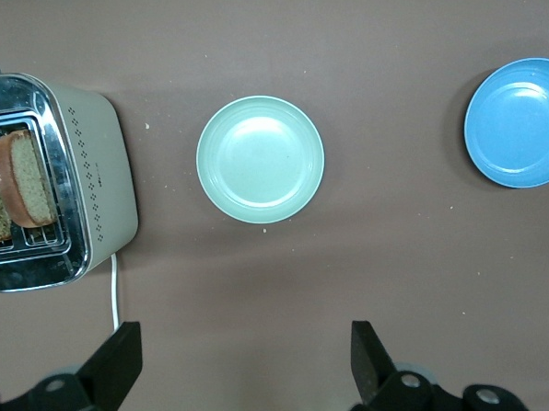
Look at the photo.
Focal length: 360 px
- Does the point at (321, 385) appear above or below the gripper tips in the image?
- In the image, the point at (321, 385) is below the gripper tips.
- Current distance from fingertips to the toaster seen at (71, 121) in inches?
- Close to 14.4 in.
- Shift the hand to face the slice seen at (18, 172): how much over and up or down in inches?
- Move 9.7 in to the left and 2.6 in up.
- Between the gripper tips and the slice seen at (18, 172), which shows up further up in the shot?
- The slice seen at (18, 172) is further up in the shot.
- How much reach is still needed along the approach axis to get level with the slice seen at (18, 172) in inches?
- Around 8.0 in forward.
